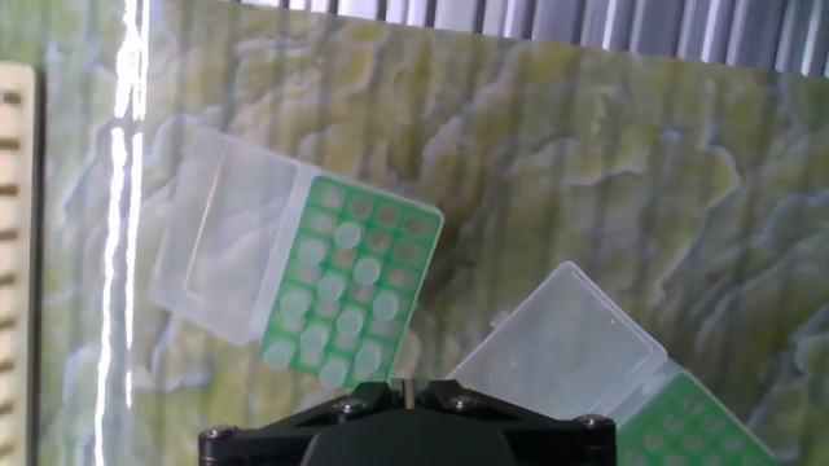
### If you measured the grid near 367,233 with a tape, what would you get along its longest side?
Around 11.9 centimeters, longest side.

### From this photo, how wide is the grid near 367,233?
Something like 8.1 centimeters.

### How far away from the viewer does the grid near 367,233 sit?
I'd estimate 35.6 centimeters.

